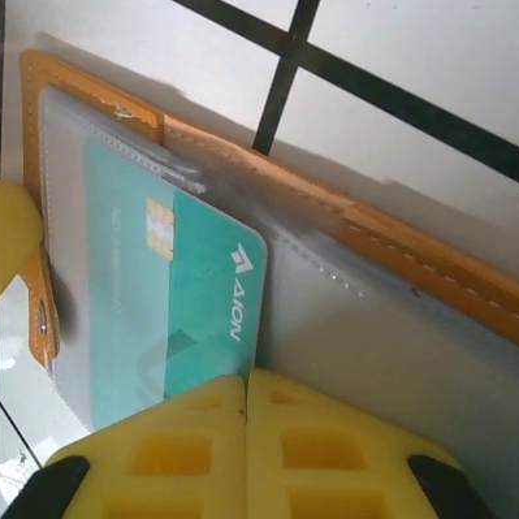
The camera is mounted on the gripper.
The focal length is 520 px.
(1) You're trying to reach the teal credit card. Move left or right?
Solution: left
(2) Compute the distance along the gripper's forward axis from the finger tips to the teal credit card. Measure in m. Digits only.
Solution: 0.016
(3) The teal credit card: how far above or below the gripper axis, as the wrist camera sees it? Measure in m. Digits only. Positive means down.
Solution: -0.019
